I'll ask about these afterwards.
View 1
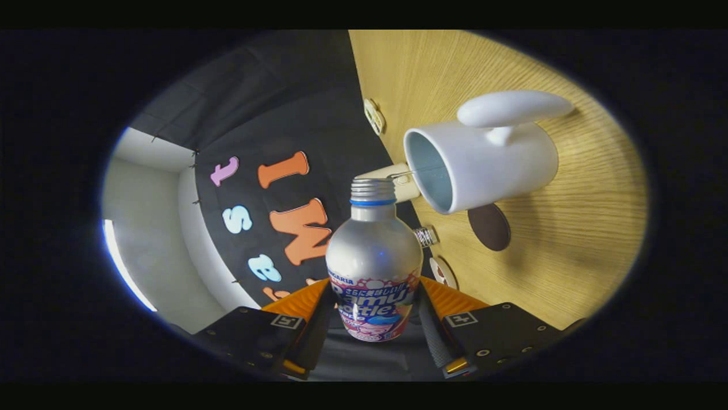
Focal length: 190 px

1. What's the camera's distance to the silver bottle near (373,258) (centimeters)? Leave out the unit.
9.7
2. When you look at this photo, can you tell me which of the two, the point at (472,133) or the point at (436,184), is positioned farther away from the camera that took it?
point at (436,184)
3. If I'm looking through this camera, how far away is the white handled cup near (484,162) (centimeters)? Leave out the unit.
6.7
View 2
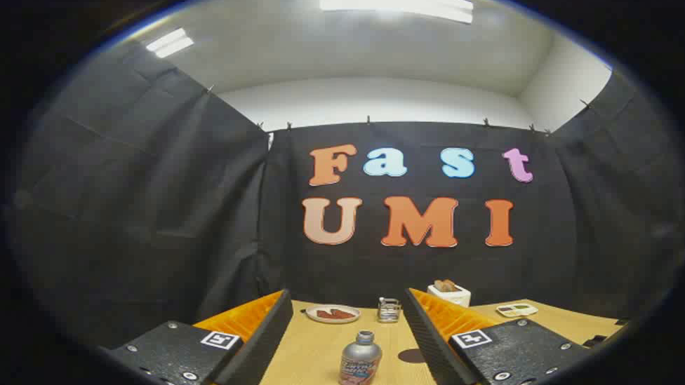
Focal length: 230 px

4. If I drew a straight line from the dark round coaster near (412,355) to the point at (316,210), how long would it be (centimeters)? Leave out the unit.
84.0
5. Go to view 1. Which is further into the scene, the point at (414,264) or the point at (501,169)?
point at (414,264)
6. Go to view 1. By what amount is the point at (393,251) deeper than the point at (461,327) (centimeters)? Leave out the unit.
4.2
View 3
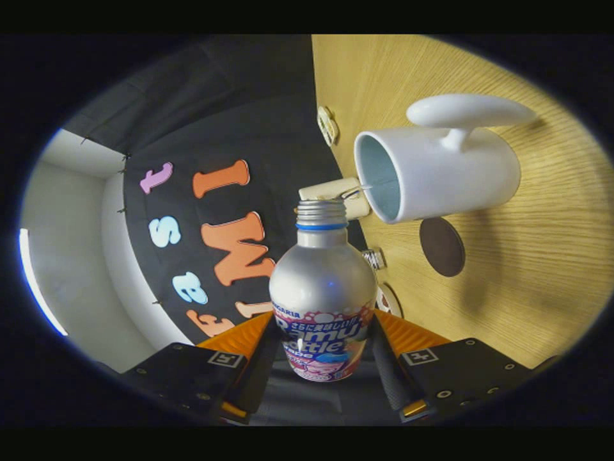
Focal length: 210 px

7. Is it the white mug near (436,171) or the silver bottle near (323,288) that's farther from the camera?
silver bottle
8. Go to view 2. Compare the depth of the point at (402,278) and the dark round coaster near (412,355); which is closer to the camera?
dark round coaster near (412,355)
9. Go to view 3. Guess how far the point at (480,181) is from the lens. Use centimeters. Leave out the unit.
6.9
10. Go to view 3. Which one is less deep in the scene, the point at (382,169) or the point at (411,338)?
point at (411,338)
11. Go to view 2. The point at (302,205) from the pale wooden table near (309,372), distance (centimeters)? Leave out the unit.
87.9
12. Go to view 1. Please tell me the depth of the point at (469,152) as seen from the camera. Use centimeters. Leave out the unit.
6.8
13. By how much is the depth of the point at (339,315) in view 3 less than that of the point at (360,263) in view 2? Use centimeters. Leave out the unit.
89.7
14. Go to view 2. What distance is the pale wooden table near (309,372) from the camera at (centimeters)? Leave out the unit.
37.7
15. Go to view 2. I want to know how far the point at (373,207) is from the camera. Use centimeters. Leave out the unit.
105.0
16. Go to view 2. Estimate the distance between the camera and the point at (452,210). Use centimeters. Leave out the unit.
96.4
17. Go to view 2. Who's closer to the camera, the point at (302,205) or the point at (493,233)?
point at (493,233)
